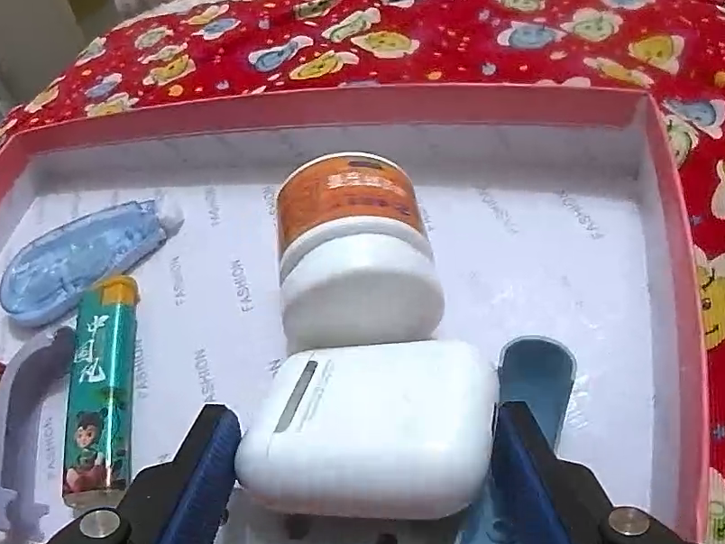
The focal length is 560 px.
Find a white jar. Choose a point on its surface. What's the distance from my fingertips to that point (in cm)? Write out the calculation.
Where the fingertips would meet: pixel (372, 425), depth ≈ 12.9 cm
White jar: pixel (359, 274), depth ≈ 12.3 cm
Ahead = object depth - fingertip depth = 12.3 - 12.9 = -0.6 cm
Right of the fingertips ≈ -0.3 cm
Down from the fingertips ≈ -3.6 cm
Straight-line distance = √(ahead² + right² + down²) = √((-0.6)² + (-0.3)² + (-3.6)²) = 3.7 cm
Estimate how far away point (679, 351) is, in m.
0.117
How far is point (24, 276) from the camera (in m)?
0.194
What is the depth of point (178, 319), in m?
0.178
